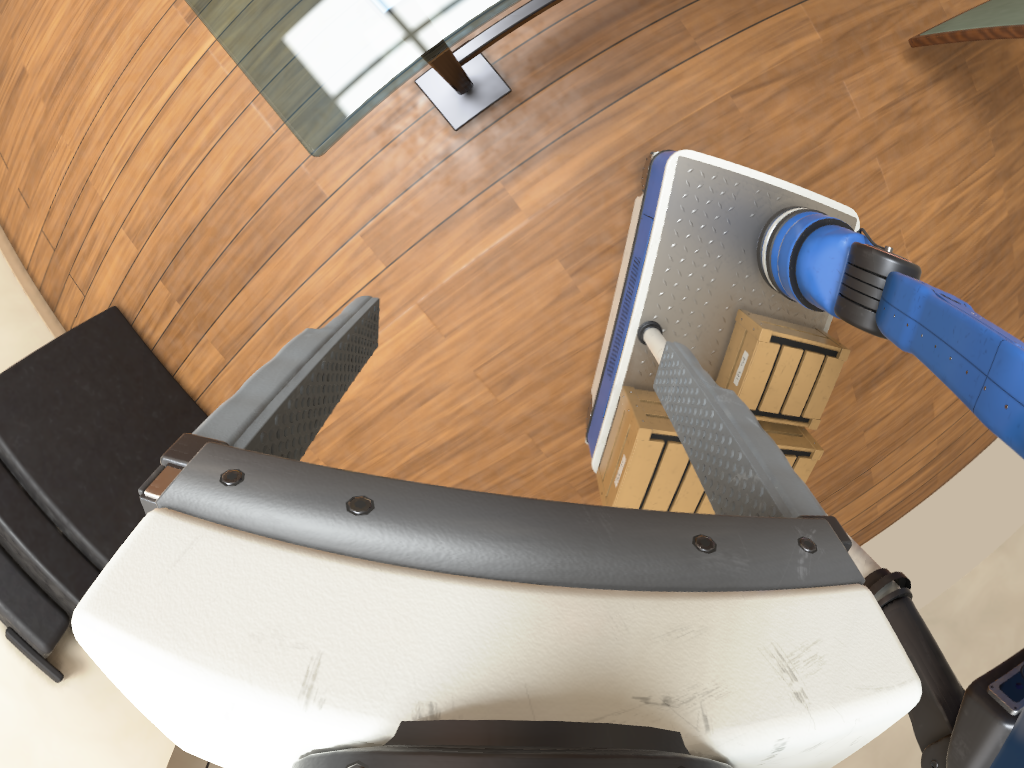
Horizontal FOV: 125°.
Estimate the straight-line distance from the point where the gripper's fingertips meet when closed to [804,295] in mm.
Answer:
833

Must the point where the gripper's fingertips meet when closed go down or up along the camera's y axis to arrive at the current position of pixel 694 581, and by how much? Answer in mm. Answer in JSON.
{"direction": "down", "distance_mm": 50}

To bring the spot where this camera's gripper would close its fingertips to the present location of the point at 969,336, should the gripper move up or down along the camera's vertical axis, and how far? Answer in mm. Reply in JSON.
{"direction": "up", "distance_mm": 32}

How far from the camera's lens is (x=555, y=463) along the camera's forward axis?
5.022 ft

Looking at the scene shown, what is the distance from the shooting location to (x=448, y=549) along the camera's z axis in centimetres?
6.6

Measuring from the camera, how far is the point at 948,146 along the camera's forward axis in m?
0.95

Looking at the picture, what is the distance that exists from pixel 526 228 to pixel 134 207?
4.284 feet

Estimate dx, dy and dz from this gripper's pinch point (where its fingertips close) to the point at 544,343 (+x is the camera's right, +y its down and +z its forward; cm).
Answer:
(8.9, -9.7, 113.1)

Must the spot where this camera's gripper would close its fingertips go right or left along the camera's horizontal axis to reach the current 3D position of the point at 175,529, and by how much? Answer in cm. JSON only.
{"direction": "left", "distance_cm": 5.5}

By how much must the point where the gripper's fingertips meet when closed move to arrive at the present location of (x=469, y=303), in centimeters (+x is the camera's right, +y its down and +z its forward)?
(-12.2, -20.5, 108.0)

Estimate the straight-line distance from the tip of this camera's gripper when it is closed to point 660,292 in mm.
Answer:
863

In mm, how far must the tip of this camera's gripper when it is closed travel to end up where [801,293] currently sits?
846

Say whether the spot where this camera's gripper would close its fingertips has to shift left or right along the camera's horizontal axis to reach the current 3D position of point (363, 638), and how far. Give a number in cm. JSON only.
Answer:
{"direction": "left", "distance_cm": 2.2}

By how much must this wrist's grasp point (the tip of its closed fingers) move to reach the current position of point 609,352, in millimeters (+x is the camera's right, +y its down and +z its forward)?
(248, -63, 988)

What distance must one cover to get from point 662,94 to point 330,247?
0.99m

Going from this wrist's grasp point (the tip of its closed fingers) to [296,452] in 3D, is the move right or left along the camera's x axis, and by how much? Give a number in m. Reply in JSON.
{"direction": "left", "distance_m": 0.066}

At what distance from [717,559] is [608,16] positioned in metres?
1.30

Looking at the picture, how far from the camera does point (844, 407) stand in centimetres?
141.6

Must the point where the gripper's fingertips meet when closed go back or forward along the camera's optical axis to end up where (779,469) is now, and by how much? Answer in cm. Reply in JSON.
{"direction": "back", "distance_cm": 8.9}

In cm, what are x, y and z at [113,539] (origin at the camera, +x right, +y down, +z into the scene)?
(-110.6, 43.1, 92.1)
